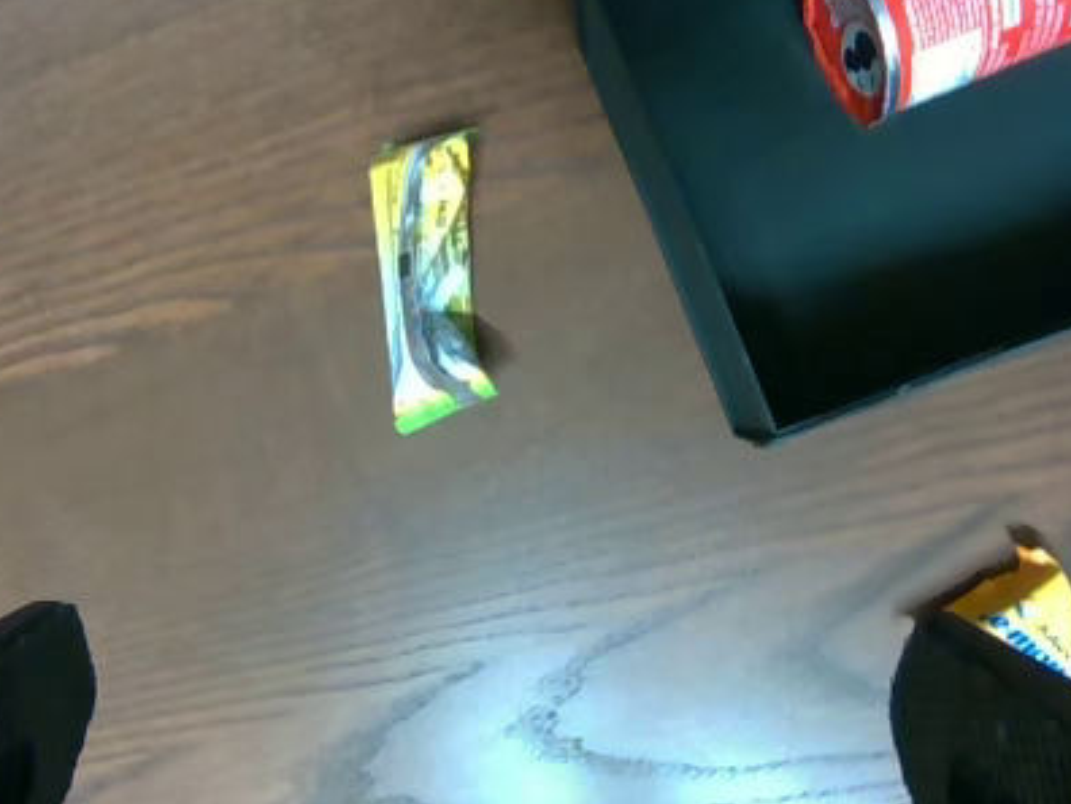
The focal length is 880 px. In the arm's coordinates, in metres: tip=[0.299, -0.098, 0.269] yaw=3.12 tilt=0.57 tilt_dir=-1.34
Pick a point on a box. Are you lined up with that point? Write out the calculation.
Box: pixel (885, 250)
Spot straight below the gripper: (584, 482)
Offset right in the picture ≈ 0.121 m
Offset up in the picture ≈ 0.096 m
Picture right, in the arm's axes = (cos(yaw), sin(yaw)) = (cos(3.12), sin(3.12)) = (-1.000, 0.022)
Picture up, in the arm's axes = (-sin(yaw), cos(yaw)) = (-0.022, -1.000)
Move = offset right * picture right + offset up * picture up = 0.121 * (-1.000, 0.022) + 0.096 * (-0.022, -1.000) = (-0.123, -0.093) m
New position = tip + move = (0.299, -0.098) + (-0.123, -0.093) = (0.176, -0.191) m
Distance to move = sqrt((-0.123)^2 + (-0.093)^2) = 0.154 m
Lined up (within 0.02 m)? 0.154 >= 0.02, so no
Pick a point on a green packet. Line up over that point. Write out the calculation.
Green packet: pixel (420, 174)
Spot straight below the gripper: (584, 482)
Offset right in the picture ≈ -0.065 m
Offset up in the picture ≈ 0.125 m
Picture right, in the arm's axes = (cos(yaw), sin(yaw)) = (cos(3.12), sin(3.12)) = (-1.000, 0.022)
Picture up, in the arm's axes = (-sin(yaw), cos(yaw)) = (-0.022, -1.000)
Move = offset right * picture right + offset up * picture up = -0.065 * (-1.000, 0.022) + 0.125 * (-0.022, -1.000) = (0.062, -0.126) m
New position = tip + move = (0.299, -0.098) + (0.062, -0.126) = (0.361, -0.224) m
Distance to move = sqrt(0.062^2 + (-0.126)^2) = 0.140 m
Lined up before moving (within 0.02 m)? 0.140 >= 0.02, so no
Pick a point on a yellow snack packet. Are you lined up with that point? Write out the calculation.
Yellow snack packet: pixel (1023, 607)
Spot straight below the gripper: (584, 482)
Offset right in the picture ≈ 0.161 m
Offset up in the picture ≈ -0.041 m
Picture right, in the arm's axes = (cos(yaw), sin(yaw)) = (cos(3.12), sin(3.12)) = (-1.000, 0.022)
Picture up, in the arm's axes = (-sin(yaw), cos(yaw)) = (-0.022, -1.000)
Move = offset right * picture right + offset up * picture up = 0.161 * (-1.000, 0.022) + (-0.041) * (-0.022, -1.000) = (-0.160, 0.045) m
New position = tip + move = (0.299, -0.098) + (-0.160, 0.045) = (0.139, -0.053) m
Distance to move = sqrt((-0.160)^2 + 0.045^2) = 0.166 m
Lined up (within 0.02 m)? 0.166 >= 0.02, so no
